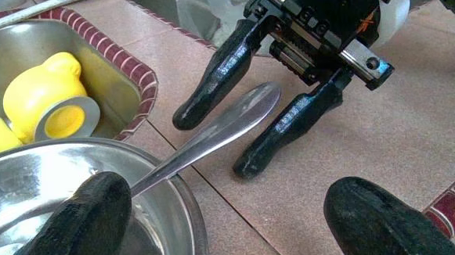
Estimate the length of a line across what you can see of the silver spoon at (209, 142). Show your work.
Actual size ≈ 7.7 cm
Endpoints: (163, 180), (279, 86)
Size in the image = √((279 − 163)² + (180 − 86)²) = 149 px
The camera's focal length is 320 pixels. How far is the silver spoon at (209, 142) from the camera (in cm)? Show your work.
Distance from the camera = focal length × actual size ÷ size in the image = 320 × 7.7 ÷ 149 = 16.5 cm
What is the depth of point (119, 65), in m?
0.298
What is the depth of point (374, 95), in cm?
23.1
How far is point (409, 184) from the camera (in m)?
0.174
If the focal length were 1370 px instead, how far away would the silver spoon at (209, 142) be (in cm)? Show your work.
Distance from the camera = focal length × actual size ÷ size in the image = 1370 × 7.7 ÷ 149 = 70.8 cm
